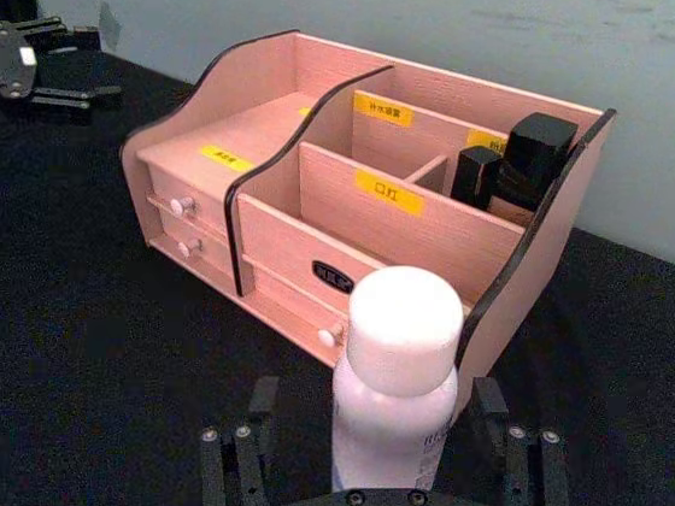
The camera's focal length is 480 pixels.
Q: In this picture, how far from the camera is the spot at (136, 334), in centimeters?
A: approximately 32 cm
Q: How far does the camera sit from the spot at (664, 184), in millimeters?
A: approximately 377 mm
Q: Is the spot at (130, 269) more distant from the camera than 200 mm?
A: yes
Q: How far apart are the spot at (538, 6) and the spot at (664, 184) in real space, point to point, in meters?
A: approximately 0.18 m
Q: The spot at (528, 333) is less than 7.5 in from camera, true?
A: no
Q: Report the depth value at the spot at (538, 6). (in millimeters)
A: approximately 370 mm
